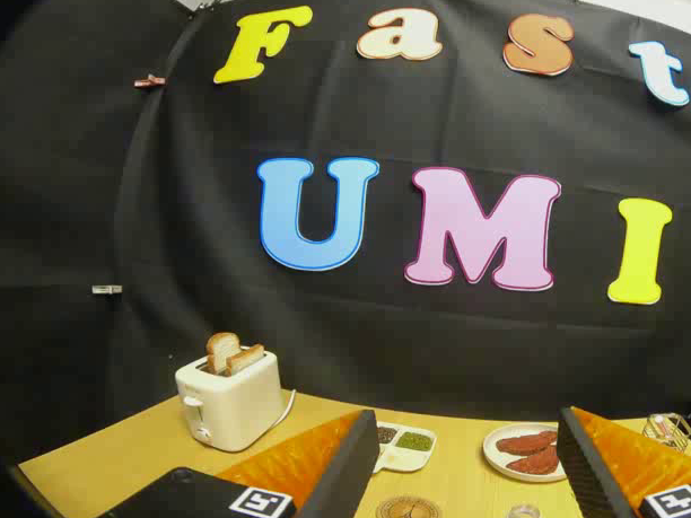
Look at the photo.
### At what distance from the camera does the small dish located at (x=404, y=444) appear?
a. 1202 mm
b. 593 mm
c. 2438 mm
b

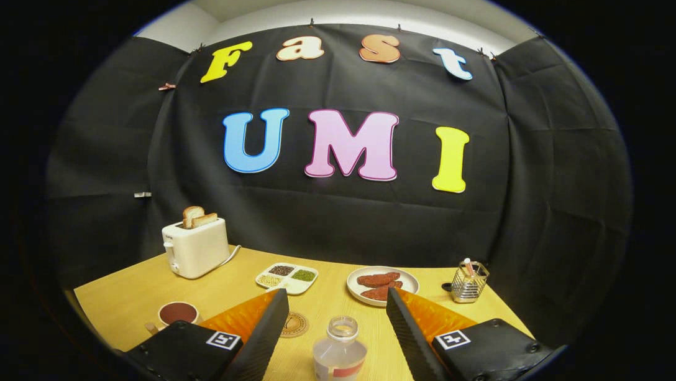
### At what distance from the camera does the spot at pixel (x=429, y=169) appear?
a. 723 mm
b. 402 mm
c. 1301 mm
a

